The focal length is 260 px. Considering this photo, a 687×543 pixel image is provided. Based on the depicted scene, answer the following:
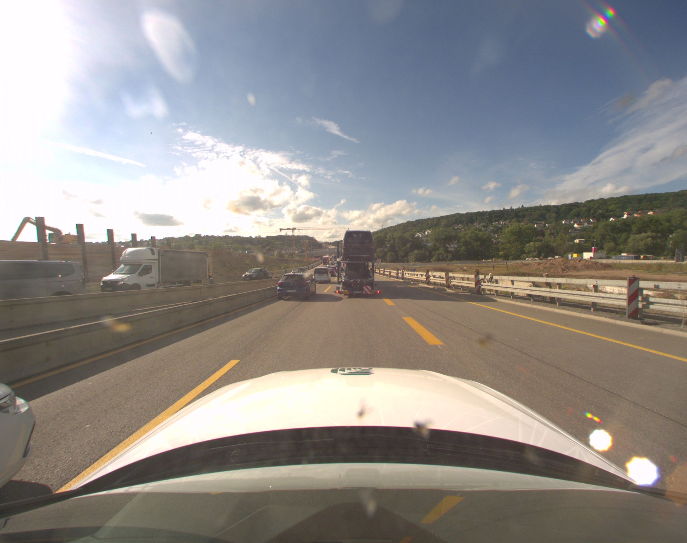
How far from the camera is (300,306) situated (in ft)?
37.2

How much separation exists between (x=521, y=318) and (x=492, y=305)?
2.91 m

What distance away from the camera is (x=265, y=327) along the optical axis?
278 inches

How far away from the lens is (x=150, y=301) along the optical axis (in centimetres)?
1090

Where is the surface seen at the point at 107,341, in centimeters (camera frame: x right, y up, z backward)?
(-472, -138, -503)

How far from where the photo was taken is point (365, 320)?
7836mm

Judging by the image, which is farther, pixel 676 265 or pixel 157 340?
pixel 676 265

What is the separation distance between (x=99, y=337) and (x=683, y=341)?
1160cm

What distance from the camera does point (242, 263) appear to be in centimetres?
5069

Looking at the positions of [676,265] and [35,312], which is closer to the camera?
[35,312]

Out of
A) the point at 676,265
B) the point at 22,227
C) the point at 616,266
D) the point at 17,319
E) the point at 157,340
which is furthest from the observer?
the point at 616,266

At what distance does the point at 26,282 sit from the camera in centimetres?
887

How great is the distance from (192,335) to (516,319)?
9.02 metres

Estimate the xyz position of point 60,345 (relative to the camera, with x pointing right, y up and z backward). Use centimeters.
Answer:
(-475, -123, -425)

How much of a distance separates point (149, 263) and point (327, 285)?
1377 centimetres

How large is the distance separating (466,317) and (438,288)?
12216 mm

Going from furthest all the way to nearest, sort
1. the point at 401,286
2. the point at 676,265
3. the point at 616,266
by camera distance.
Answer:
the point at 616,266 > the point at 676,265 > the point at 401,286

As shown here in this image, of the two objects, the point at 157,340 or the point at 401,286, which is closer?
the point at 157,340

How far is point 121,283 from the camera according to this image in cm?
1684

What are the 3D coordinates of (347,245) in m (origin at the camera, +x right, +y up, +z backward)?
(-0.05, 1.40, -14.67)

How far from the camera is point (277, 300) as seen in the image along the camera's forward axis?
44.5 ft

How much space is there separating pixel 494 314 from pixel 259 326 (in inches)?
292

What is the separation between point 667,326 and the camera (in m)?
6.25
